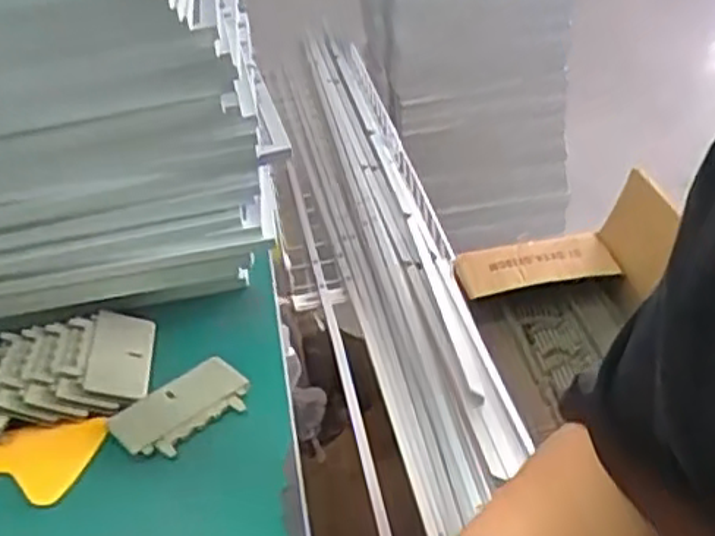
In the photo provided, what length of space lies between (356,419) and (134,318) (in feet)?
1.72

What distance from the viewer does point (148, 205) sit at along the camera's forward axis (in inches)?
22.41

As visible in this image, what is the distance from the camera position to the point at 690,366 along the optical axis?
0.31m

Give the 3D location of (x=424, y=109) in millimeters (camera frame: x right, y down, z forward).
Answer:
(131, -312, 1642)

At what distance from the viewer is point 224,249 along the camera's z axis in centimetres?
59.6

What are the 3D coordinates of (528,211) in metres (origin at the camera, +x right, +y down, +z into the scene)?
(0.359, -0.119, 1.751)

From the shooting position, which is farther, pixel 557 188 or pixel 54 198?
pixel 557 188

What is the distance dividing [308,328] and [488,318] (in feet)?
0.96

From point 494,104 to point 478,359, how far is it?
0.78 meters

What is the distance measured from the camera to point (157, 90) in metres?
0.53

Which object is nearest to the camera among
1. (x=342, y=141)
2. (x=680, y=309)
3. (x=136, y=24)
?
(x=680, y=309)

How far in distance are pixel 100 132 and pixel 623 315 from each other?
0.90 metres

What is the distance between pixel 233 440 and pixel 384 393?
20.98 inches

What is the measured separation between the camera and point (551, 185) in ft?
5.67

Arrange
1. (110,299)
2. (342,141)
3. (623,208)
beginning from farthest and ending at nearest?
(342,141) > (623,208) > (110,299)

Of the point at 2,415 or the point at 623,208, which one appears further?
the point at 623,208

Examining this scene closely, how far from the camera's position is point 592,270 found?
4.034 ft

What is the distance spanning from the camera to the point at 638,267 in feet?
3.97

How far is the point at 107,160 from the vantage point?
0.55 m

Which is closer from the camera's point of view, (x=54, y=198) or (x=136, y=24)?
(x=136, y=24)

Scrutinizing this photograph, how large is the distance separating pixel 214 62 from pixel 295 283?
47.7cm

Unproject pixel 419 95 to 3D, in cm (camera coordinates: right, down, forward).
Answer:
(12.1, -33.4, 162.4)

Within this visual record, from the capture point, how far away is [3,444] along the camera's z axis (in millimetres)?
536
